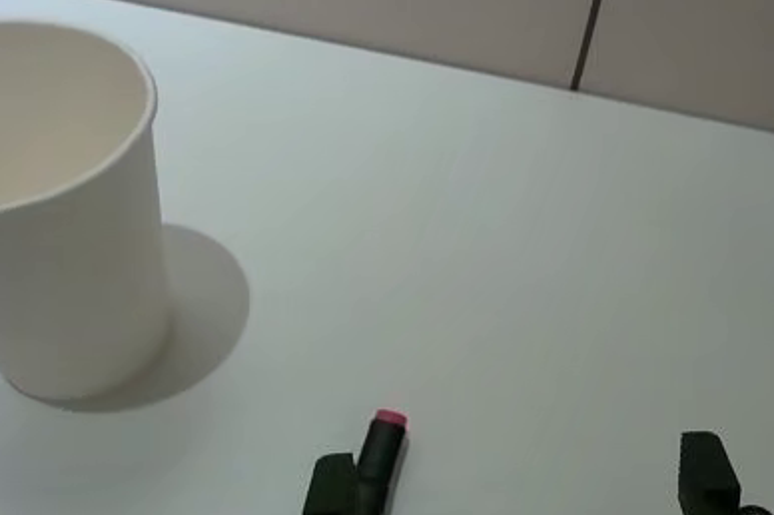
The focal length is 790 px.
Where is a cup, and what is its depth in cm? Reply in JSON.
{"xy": [28, 226], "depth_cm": 22.3}
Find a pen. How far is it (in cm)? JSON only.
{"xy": [376, 468], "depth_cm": 30.0}
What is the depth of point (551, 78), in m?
0.45
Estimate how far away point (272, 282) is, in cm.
36.4
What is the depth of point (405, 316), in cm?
36.5
